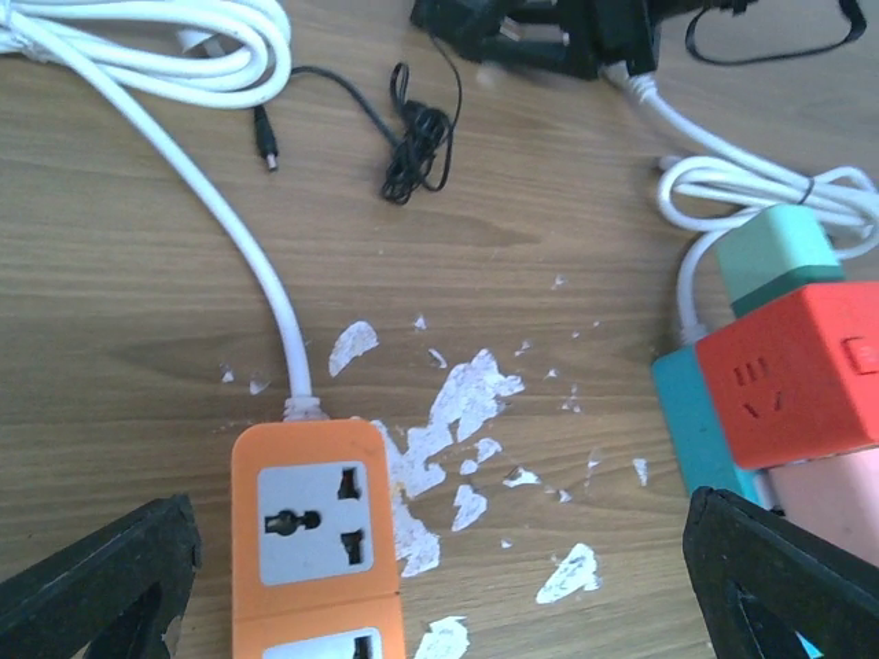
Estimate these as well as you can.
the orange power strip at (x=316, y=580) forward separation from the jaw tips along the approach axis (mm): 41
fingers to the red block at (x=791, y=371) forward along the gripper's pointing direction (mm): 102
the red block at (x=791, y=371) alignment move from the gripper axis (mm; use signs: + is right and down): [+131, +26]
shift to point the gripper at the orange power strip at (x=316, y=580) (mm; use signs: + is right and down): [-37, +62]
